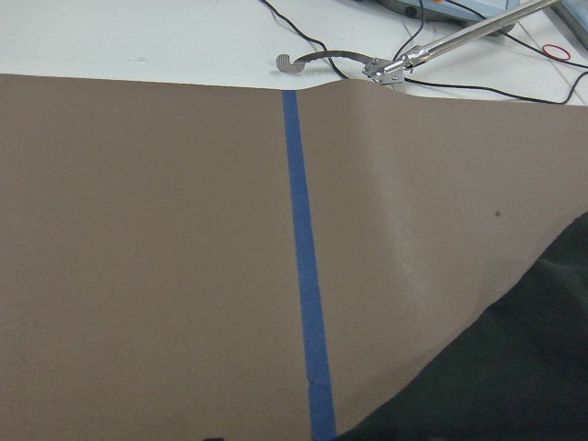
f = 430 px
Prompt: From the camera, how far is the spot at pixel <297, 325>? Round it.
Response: 20 centimetres

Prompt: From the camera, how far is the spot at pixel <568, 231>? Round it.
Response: 25 centimetres

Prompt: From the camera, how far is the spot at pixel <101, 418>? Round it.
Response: 17 centimetres

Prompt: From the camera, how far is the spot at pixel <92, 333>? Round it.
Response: 19 centimetres

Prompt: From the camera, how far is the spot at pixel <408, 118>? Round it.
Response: 31 centimetres

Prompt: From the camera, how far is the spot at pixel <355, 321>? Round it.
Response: 20 centimetres

